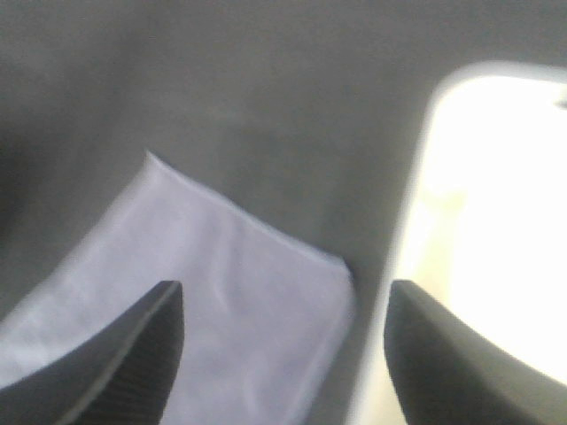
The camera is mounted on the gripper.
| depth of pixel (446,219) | 47.8 centimeters. |
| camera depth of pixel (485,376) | 7.7 centimeters. |
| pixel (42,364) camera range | 47.8 centimeters. |
